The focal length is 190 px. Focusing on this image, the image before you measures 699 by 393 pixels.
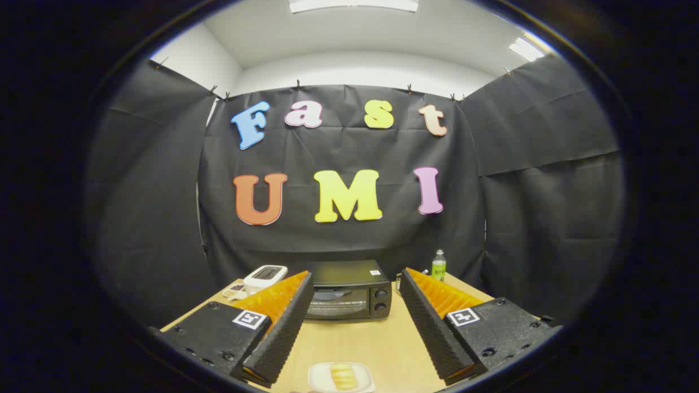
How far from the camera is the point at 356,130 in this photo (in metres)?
1.096

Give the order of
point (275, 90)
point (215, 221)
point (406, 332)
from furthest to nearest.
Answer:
point (275, 90) > point (215, 221) > point (406, 332)

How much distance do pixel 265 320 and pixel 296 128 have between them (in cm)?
118.3

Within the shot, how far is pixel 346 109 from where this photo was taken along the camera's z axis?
1119 mm

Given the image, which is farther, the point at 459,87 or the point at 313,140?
the point at 459,87

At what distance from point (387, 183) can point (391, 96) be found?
0.807m

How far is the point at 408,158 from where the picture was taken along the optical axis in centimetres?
106.4

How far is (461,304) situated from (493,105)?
1475 mm

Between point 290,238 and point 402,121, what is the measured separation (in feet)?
3.560

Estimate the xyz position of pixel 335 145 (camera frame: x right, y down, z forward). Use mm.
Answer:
(-84, -352, 1065)

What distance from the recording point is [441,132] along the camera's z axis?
1116 millimetres

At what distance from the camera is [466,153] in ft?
3.495

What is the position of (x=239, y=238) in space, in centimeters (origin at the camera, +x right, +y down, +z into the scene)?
(-60.6, 25.8, 86.2)

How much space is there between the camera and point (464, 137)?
3.594 ft

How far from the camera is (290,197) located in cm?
95.4

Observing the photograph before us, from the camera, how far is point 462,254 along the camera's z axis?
0.931 meters

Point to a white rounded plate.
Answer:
(320,379)
